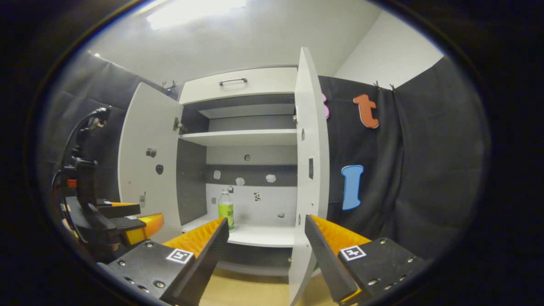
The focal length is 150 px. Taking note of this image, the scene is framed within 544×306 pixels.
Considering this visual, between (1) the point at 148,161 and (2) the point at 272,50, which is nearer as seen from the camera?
(1) the point at 148,161

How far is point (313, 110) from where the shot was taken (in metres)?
0.23

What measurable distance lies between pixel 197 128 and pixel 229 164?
0.887 ft

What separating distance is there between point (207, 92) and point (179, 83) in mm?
740

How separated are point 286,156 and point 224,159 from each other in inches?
12.65

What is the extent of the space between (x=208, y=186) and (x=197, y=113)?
1.465 feet

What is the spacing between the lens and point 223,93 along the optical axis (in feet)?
1.69

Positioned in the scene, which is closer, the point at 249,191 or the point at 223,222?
the point at 223,222

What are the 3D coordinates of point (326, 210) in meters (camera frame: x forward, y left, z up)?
(0.191, -0.081, -0.095)

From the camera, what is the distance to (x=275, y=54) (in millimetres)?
1535

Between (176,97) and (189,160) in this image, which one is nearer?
(189,160)

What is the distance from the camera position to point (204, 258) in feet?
0.22

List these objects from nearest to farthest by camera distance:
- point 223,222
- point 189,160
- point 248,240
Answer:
point 223,222 < point 248,240 < point 189,160

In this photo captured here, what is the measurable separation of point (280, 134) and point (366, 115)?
2.246 ft

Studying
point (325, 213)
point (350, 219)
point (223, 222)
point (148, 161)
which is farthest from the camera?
point (350, 219)

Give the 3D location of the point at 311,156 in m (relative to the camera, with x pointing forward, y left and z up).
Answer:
(0.263, -0.072, -0.007)

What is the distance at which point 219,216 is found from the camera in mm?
565

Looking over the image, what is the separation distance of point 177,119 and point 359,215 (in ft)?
3.85

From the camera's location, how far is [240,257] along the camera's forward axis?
0.60m

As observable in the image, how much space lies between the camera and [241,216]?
2.334 feet

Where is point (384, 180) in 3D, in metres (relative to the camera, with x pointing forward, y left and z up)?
(0.759, -0.759, -0.199)

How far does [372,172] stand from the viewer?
771 millimetres

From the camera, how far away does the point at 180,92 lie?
529 mm
